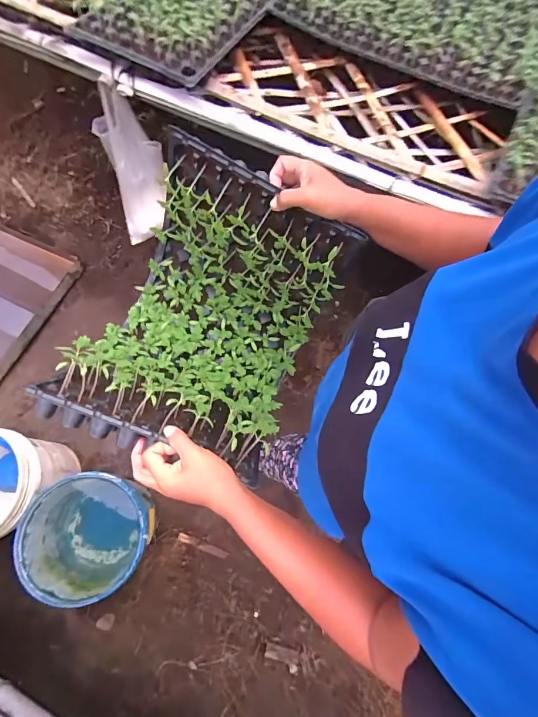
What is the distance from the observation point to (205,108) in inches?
28.85

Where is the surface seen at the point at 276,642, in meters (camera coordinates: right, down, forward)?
(0.024, 0.911, 1.139)

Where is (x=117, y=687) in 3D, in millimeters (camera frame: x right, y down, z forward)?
(-490, 1067, 1153)

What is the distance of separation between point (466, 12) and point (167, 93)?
61.9cm

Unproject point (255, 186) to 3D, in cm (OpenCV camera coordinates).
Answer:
(-1.7, -22.7, 46.8)

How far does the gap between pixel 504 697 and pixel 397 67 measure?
38.43 inches

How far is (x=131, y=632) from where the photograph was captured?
3.560 ft

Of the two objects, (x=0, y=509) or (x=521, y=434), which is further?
(x=0, y=509)

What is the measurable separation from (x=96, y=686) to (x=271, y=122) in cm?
168.3

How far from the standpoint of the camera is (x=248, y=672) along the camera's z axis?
1.086m

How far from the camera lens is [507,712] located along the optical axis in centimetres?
14.5

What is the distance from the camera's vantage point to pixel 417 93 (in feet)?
2.490

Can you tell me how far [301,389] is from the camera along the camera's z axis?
140.7 cm

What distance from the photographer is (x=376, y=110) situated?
0.756 meters

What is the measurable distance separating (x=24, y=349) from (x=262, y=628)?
1321 mm

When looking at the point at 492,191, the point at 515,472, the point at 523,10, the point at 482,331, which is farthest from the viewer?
the point at 523,10

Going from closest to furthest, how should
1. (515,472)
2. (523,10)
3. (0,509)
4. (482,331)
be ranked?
(515,472) → (482,331) → (523,10) → (0,509)

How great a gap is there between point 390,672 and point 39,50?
3.953 feet

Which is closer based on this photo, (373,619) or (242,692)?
(373,619)

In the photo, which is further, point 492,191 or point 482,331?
point 492,191

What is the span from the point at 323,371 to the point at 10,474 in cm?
113.6

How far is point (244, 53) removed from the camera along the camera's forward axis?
79.1 centimetres

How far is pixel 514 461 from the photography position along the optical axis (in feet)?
0.598
